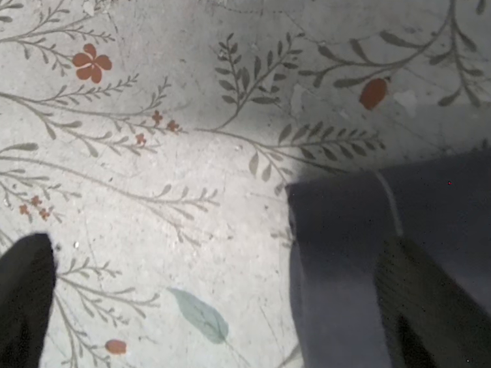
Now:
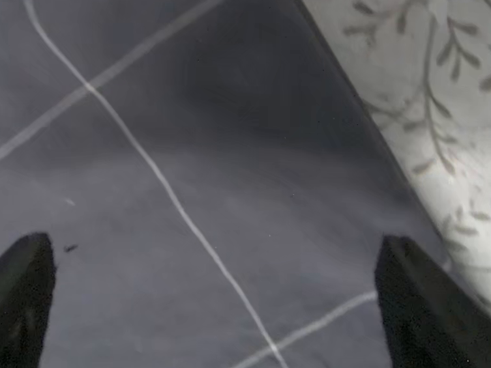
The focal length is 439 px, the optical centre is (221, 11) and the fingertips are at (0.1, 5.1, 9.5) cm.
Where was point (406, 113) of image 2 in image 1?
[432, 45]
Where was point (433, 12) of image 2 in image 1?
out of view
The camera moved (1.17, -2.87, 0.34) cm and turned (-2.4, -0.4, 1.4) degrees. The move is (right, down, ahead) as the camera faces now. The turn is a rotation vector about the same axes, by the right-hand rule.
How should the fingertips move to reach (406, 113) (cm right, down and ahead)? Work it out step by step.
In image 1: (432, 45)
Lens distortion: small
With the camera's turn undone = (432, 45) rotated by (2.4, 0.4, -1.4) degrees = (436, 21)
Parallax in y = 21 - 113 = -92 px
Pixels from centre = 21 - 11 = 10 px
Depth = (focal length * move down - pixels from centre * move ahead) / parallax = (439 * (-2.87) - 10 * 0.34) / (-92) = (-1259.93 - 3.4) / (-92) = -1263.33 / (-92) = 13.7 cm
Right of the camera ~ 5.8 cm
Down from the camera ~ 3.0 cm
Offset = (right, down, depth) - fingertips = (5.8, 3.0, 13.7) - (0.1, 5.1, 9.5) = (5.7, -2.1, 4.2) cm
Between the fingers? no
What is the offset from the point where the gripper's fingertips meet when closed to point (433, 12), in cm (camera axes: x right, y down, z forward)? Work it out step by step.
In image 1: out of view, so can't triangulate
Estimated depth ~ 14.2 cm
Right of the camera = (x - centre x) * depth / focal length = (433 - 221) * 14.2 / 439 = 6.9 cm
Down from the camera = (y - centre y) * depth / focal length = (12 - 11) * 14.2 / 439 = 0.0 cm
Offset = (right, down, depth) - fingertips = (6.9, 0.0, 14.2) - (0.1, 5.1, 9.5) = (6.8, -5.1, 4.7) cm
Between the fingers? no
